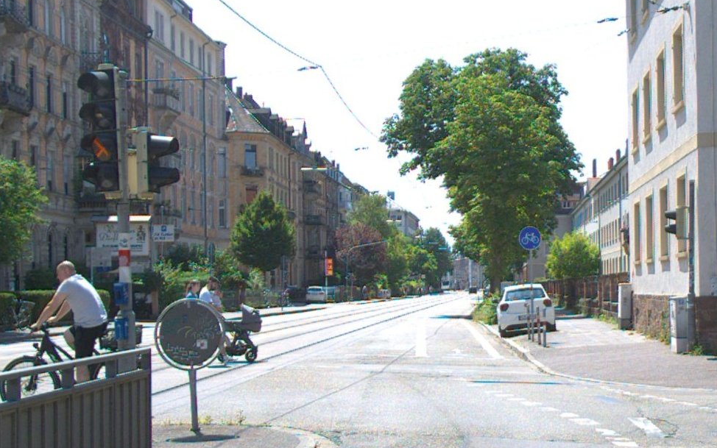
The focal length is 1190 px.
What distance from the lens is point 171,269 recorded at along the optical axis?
71061 mm

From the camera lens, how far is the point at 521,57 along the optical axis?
63721mm

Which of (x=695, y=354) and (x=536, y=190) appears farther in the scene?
(x=536, y=190)

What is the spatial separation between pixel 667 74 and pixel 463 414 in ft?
49.3

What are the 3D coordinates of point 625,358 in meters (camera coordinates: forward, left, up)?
(23.26, -5.32, -2.55)

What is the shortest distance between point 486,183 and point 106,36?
95.7 feet

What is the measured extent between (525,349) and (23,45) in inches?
1382

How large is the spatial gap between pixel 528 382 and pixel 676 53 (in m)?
9.60

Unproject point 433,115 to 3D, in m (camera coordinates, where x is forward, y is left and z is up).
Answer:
(61.06, -3.85, 5.31)

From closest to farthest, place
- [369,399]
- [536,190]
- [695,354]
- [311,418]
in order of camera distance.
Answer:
[311,418] < [369,399] < [695,354] < [536,190]

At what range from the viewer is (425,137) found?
6122 cm

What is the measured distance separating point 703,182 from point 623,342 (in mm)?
5789

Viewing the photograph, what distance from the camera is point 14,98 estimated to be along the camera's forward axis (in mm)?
54331

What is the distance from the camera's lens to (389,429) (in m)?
12.5

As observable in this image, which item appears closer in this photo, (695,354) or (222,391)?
(222,391)

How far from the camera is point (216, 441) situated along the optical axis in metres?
11.5

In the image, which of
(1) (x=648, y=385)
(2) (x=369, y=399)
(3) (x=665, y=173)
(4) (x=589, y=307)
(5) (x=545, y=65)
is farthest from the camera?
(5) (x=545, y=65)

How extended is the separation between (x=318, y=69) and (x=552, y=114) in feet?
130

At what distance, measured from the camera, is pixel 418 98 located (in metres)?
60.9

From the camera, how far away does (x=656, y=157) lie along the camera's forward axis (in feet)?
93.8

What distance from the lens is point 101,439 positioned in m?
6.86

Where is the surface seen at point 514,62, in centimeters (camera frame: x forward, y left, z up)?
(6375, -836, 829)

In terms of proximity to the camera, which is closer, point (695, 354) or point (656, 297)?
point (695, 354)
